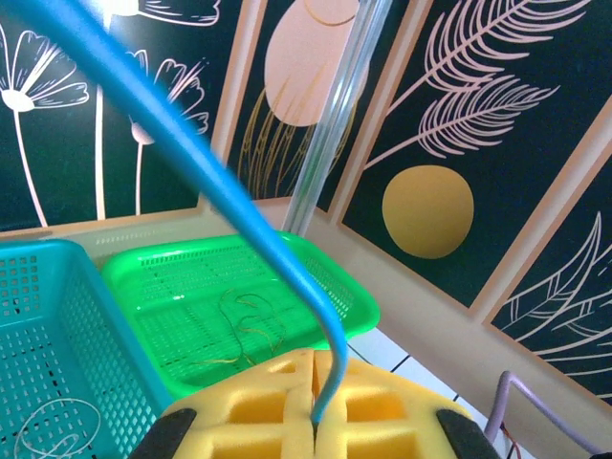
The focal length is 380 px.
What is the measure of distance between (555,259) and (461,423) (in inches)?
25.11

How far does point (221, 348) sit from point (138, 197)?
26.0 centimetres

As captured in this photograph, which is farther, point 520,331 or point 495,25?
point 520,331

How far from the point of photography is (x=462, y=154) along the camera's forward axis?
2.129ft

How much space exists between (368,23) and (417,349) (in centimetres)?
62.8

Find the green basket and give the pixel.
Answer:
(325,287)

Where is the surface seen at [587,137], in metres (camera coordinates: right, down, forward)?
(0.404, -0.135, 0.534)

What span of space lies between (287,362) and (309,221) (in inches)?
31.46

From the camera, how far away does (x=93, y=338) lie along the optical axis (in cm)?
43.2

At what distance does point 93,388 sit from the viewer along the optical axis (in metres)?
0.425

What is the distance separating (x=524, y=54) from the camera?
1.864 feet

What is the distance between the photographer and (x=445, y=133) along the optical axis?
26.07 inches

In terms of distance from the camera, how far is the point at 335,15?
658 millimetres

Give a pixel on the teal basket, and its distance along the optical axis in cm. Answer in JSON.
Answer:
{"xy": [37, 287], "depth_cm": 48.4}

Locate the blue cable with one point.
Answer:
(240, 196)

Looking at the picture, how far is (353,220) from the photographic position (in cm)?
81.1

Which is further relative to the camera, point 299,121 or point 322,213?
point 322,213

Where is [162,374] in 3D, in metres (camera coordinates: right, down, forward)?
(-0.145, 0.146, 0.384)

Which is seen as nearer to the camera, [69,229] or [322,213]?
[69,229]

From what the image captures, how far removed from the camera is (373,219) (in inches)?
30.71
